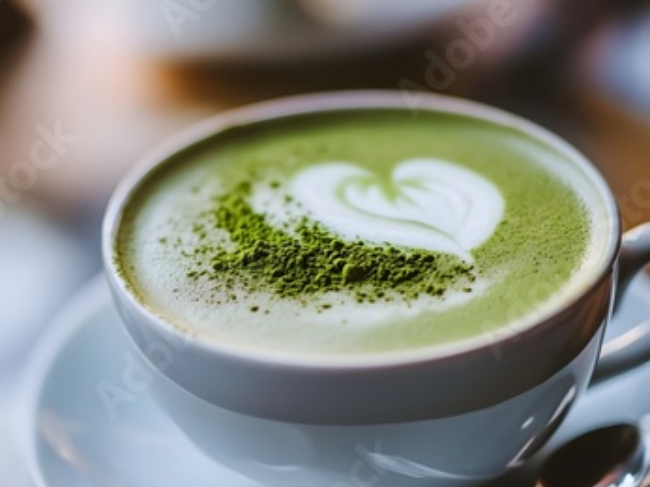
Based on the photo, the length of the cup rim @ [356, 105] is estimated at 0.106 m.
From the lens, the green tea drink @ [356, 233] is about 0.268 m away.
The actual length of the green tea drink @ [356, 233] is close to 0.089 m.
